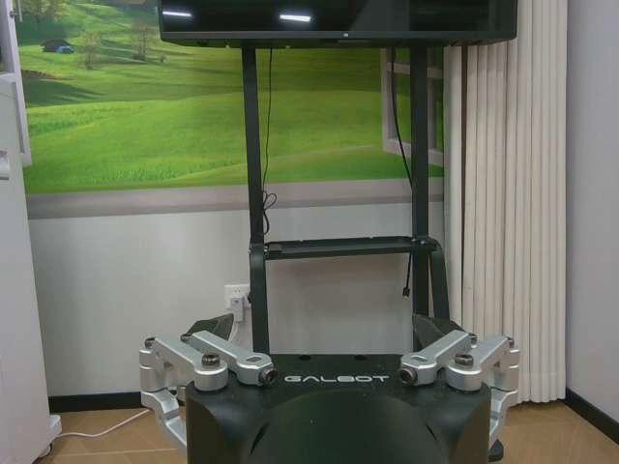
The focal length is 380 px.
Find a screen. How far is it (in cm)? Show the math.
Location: (338, 19)
Edges: (159, 24), (515, 24)
Size in pixels = 515 − 159 = 356 px
True size ≈ 96.8 cm
Distance from the camera = focal length × true size / size in pixels = 380 × 96.8 / 356 = 103.3 cm
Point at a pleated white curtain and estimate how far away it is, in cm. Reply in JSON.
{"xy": [503, 193], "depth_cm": 119.1}
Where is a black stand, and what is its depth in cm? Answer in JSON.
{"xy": [256, 193], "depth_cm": 115.5}
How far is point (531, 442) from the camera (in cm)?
110.7
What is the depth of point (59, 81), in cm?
121.9
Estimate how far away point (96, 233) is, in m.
1.280
